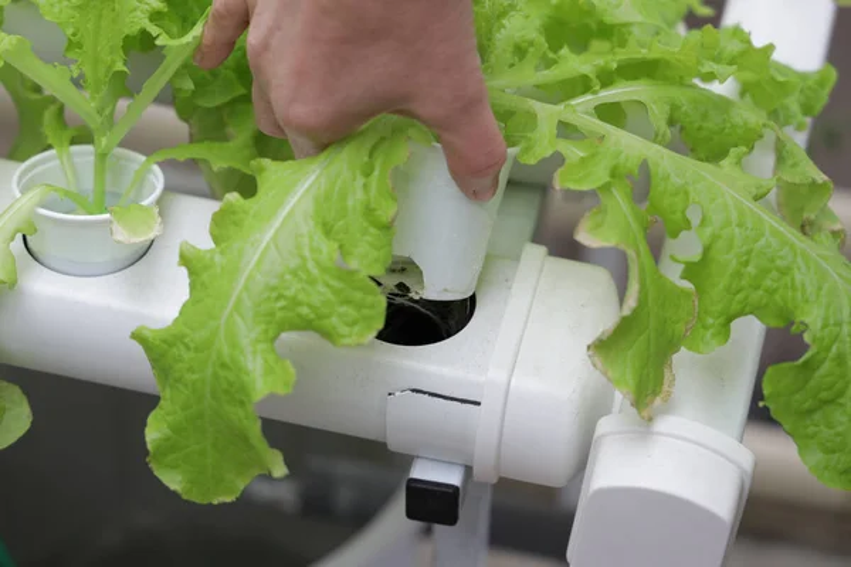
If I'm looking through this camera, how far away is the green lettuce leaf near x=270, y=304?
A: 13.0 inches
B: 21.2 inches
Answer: B
